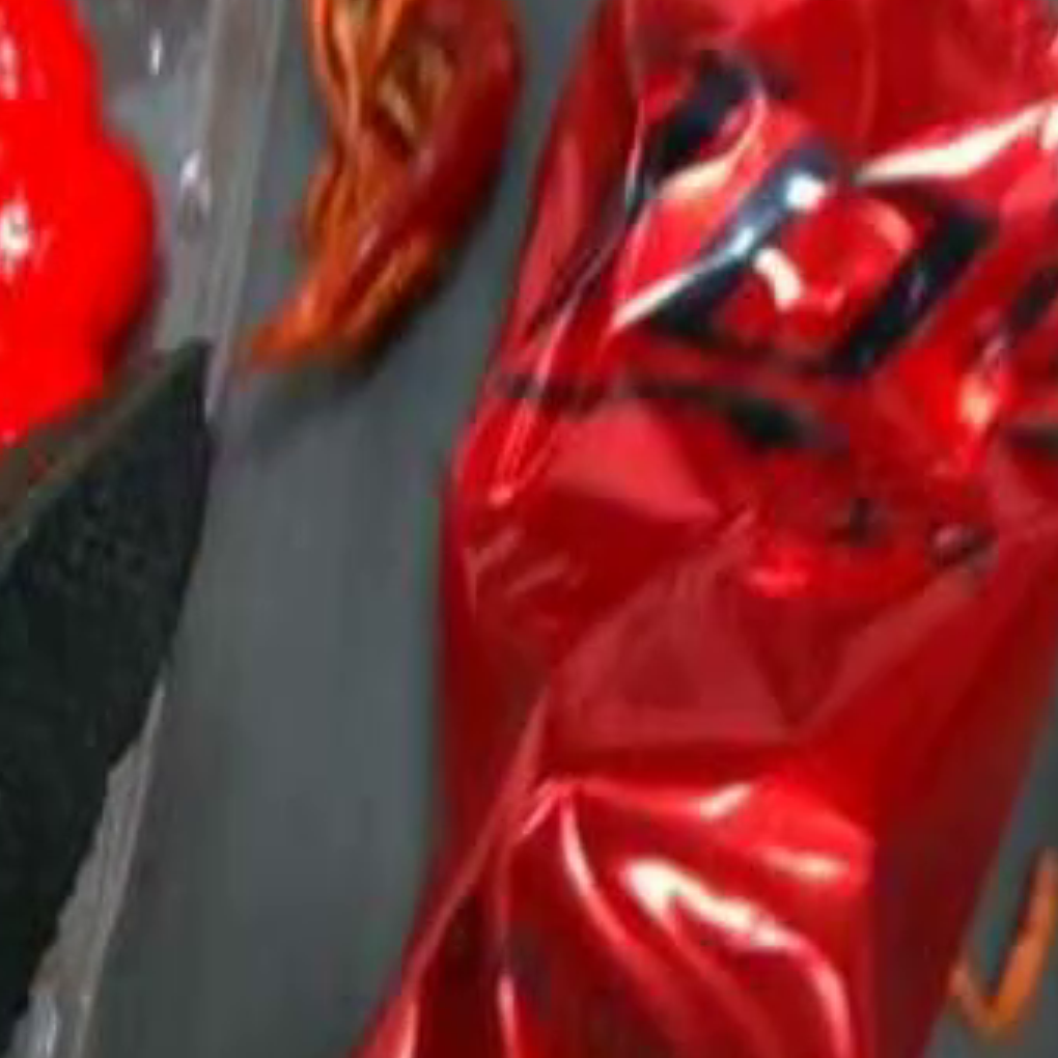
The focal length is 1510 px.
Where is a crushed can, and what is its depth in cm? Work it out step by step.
Pixel: (763, 571)
Opposite edges: (442, 556), (1038, 735)
Span in the image = √((1038 − 442)² + (735 − 556)²) = 622 px
Real span ≈ 6.1 cm
Distance = focal length × real span ÷ span in the image = 1510 × 6.1 ÷ 622 = 14.8 cm
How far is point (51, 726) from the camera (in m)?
0.09
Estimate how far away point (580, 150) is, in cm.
17.2
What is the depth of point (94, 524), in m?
0.10
